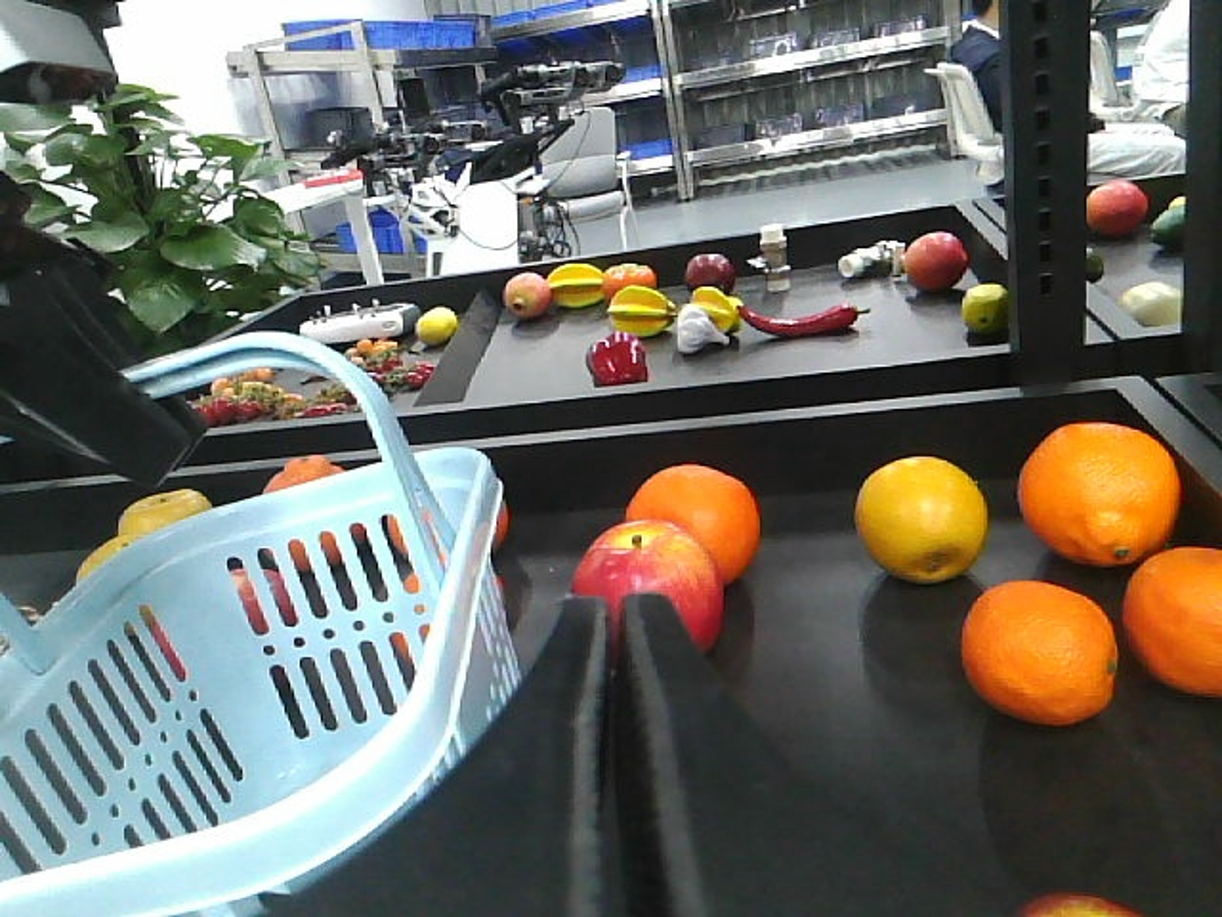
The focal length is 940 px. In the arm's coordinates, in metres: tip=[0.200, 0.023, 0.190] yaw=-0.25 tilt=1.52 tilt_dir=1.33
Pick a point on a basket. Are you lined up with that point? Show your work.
Basket: at (352, 791)
Where the gripper would land if lowered vertically: below the image
Gap right in the image ~ -0.087 m
Gap up in the image ~ 0.110 m
Image right, in the arm's axes = (cos(yaw), sin(yaw)) = (cos(-0.25), sin(-0.25)) = (0.969, -0.247)
Image up, in the arm's axes = (-sin(yaw), cos(yaw)) = (0.247, 0.969)
Move = gap right * image right + gap up * image up = -0.087 * (0.969, -0.247) + 0.110 * (0.247, 0.969) = (-0.057, 0.128) m
Target = tip + move = (0.200, 0.023) + (-0.057, 0.128) = (0.143, 0.151) m
Distance to move = sqrt((-0.057)**2 + 0.128**2) = 0.140 m
Lined up (within 0.02 m)? 0.140 >= 0.02, so no
